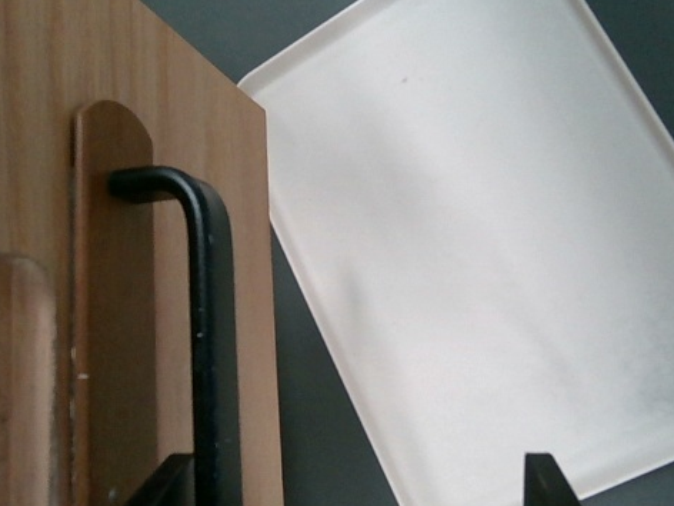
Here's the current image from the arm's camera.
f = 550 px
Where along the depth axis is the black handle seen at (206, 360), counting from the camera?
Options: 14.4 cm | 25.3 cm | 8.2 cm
14.4 cm
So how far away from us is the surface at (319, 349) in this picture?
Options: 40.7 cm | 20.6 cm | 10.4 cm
40.7 cm
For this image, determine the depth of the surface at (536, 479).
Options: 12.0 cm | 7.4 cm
12.0 cm
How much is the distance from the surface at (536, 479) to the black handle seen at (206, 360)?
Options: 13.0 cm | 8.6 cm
8.6 cm
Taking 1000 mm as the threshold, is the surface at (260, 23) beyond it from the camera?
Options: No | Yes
No
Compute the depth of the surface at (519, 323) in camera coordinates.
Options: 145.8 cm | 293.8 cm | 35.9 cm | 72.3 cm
35.9 cm
